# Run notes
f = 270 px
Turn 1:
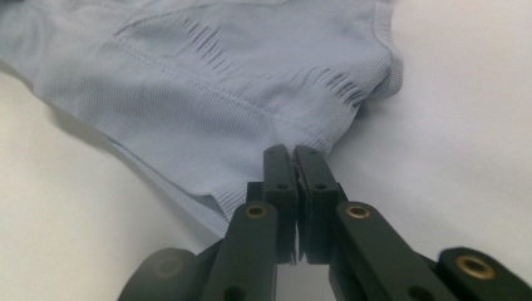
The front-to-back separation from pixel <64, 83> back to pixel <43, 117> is 29 mm.
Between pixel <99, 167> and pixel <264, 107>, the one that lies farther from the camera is pixel <99, 167>.
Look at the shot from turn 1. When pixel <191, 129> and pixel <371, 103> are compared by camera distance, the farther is pixel <371, 103>.
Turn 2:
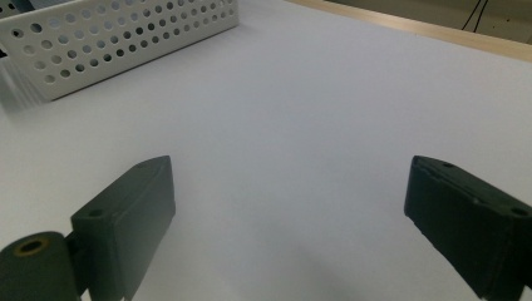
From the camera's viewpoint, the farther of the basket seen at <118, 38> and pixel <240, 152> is the basket seen at <118, 38>.
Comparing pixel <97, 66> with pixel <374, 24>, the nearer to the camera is pixel <97, 66>.
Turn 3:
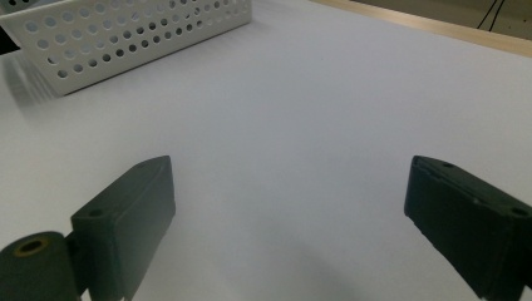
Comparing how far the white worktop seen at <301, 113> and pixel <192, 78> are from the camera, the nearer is the white worktop seen at <301, 113>.
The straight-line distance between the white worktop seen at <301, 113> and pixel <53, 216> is 201 mm.
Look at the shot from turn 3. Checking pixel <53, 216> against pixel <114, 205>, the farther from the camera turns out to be pixel <53, 216>.
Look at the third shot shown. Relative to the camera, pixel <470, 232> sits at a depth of 69 mm.
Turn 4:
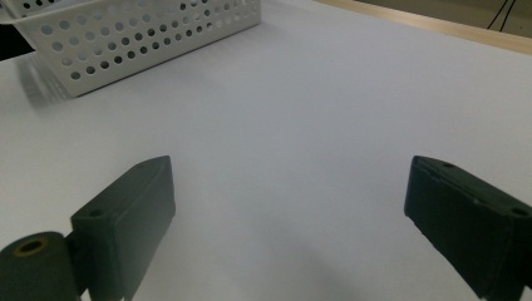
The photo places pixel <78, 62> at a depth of 272 mm.
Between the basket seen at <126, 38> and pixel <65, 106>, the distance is 95 mm.
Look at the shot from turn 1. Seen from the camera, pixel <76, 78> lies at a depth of 166 mm.
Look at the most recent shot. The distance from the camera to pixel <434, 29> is 377 mm.
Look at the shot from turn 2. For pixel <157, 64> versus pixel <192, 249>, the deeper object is pixel <157, 64>.
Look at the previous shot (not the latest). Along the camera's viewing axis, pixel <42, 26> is 243 mm out.
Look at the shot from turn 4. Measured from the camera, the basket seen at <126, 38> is 292 mm away.
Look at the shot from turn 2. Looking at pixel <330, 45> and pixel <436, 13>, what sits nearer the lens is pixel <330, 45>.
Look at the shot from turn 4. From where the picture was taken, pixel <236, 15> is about 365 mm away.
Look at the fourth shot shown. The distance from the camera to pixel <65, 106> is 283 mm.
